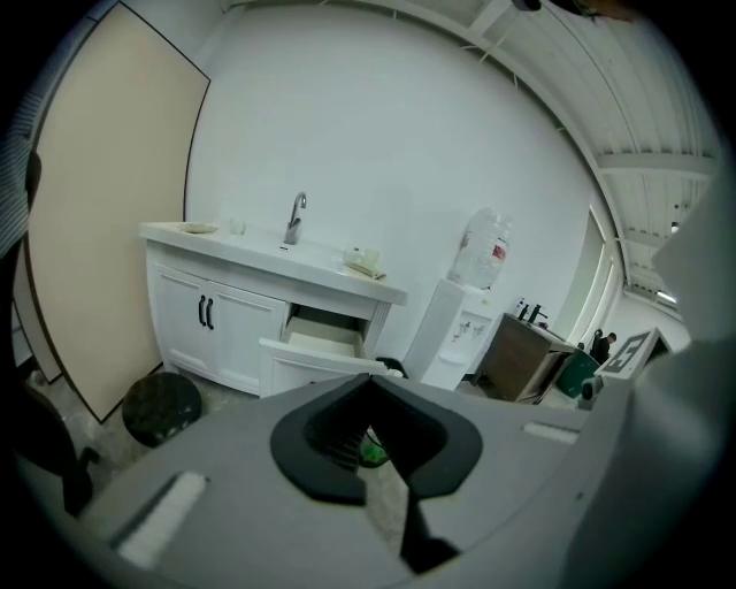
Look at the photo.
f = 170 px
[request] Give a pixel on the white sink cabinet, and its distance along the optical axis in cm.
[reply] (213,328), 50.6cm
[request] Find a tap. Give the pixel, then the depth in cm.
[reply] (296,216), 79.2cm
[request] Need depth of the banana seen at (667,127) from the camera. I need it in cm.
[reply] There isn't a banana in this view.
